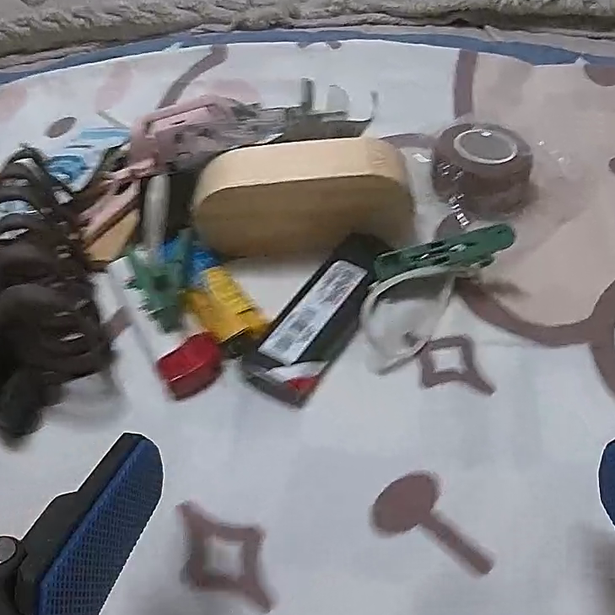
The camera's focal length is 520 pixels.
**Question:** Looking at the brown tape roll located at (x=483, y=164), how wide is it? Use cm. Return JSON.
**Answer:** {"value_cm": 4.5}

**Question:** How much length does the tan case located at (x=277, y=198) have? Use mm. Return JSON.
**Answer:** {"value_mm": 84}

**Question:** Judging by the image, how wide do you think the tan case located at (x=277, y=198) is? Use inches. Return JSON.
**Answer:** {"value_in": 1.7}

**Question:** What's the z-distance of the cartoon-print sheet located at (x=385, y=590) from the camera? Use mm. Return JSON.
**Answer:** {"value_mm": 120}

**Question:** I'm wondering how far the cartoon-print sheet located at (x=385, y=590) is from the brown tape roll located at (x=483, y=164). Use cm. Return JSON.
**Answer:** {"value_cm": 17.2}

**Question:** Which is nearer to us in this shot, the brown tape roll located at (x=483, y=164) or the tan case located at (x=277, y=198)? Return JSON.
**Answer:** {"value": "tan case"}

